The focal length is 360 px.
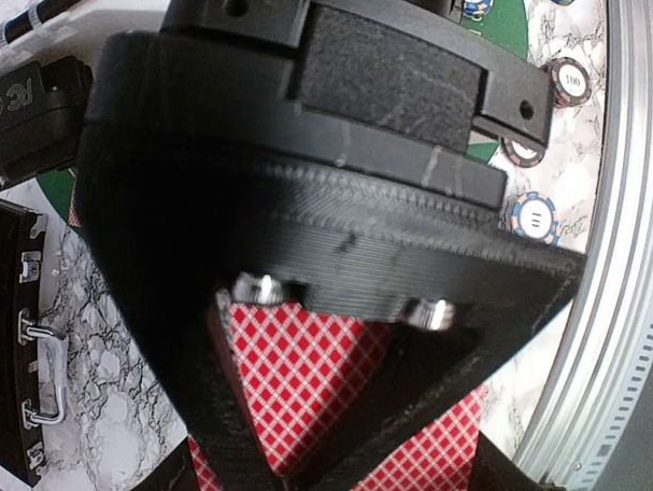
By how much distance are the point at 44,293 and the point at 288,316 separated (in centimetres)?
32.1

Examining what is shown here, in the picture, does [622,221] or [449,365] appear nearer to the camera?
[449,365]

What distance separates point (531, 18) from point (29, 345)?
53.5 centimetres

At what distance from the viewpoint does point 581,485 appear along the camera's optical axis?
0.847 ft

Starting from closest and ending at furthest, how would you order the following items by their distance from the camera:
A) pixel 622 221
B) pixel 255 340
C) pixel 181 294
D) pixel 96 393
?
pixel 181 294, pixel 255 340, pixel 622 221, pixel 96 393

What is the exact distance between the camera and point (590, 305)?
249 millimetres

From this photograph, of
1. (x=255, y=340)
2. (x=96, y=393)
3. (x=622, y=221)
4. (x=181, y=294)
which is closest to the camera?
(x=181, y=294)

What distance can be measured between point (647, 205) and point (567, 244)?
0.109m

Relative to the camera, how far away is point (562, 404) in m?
0.254

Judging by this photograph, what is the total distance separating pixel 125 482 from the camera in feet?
0.886

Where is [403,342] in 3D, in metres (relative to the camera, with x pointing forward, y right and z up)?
(0.063, 0.014, -0.018)

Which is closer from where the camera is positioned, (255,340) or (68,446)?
(255,340)

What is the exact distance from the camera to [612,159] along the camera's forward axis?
9.36 inches

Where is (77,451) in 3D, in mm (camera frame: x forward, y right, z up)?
(270, -255, -210)

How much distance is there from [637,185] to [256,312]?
0.349 metres

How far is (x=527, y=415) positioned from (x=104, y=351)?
0.366 m

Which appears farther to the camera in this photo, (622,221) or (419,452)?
(622,221)

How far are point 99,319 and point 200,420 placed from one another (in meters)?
0.275

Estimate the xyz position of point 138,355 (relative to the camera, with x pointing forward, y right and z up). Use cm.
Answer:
(26.2, -15.5, -9.0)

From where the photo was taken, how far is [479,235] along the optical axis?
0.041 metres

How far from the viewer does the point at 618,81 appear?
235mm

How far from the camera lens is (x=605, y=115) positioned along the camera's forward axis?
0.785 feet

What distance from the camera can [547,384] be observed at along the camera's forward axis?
9.98 inches
